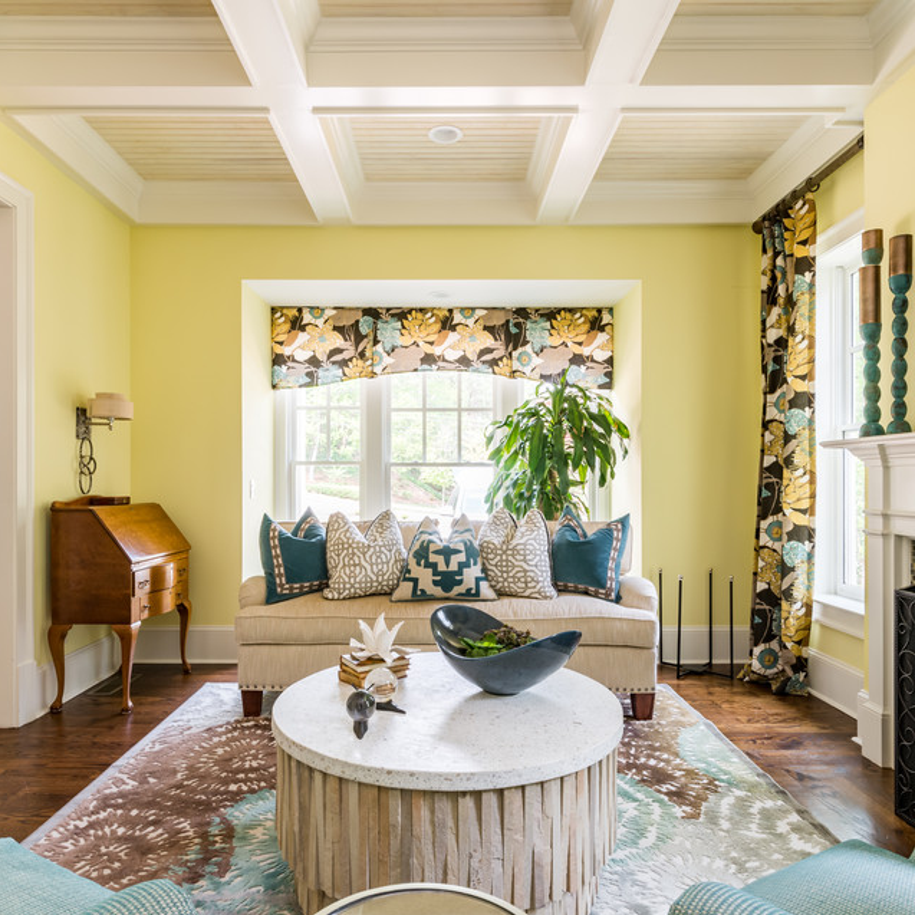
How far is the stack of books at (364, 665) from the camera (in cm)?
226.4
